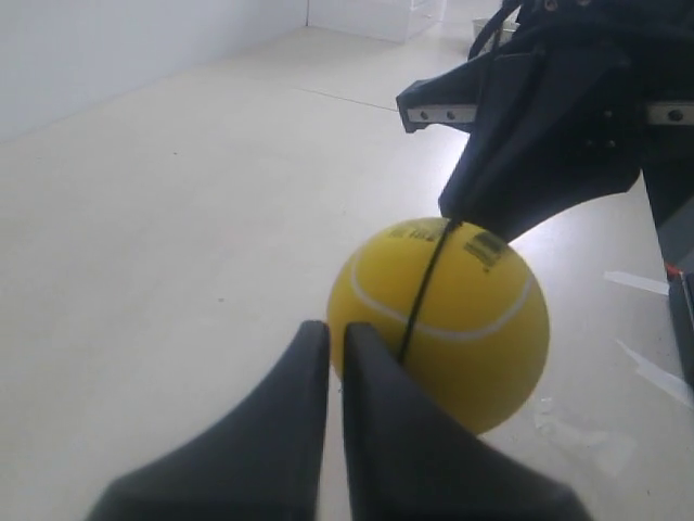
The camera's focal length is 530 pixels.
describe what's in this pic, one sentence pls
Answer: A yellow ball with a curved white line and dark markings is by a black mechanical gripper over a pale, mostly bare surface, with blurry dark gripper fingers at the bottom edge.
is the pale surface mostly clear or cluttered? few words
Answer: mostly clear
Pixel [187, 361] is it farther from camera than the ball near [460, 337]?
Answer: Yes
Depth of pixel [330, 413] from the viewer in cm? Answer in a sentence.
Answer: Measured from the camera, pixel [330, 413] is 11.6 centimetres away.
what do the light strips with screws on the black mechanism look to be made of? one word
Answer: metal
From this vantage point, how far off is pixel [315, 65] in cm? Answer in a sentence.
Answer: Relative to the camera, pixel [315, 65] sits at a depth of 93.4 centimetres.
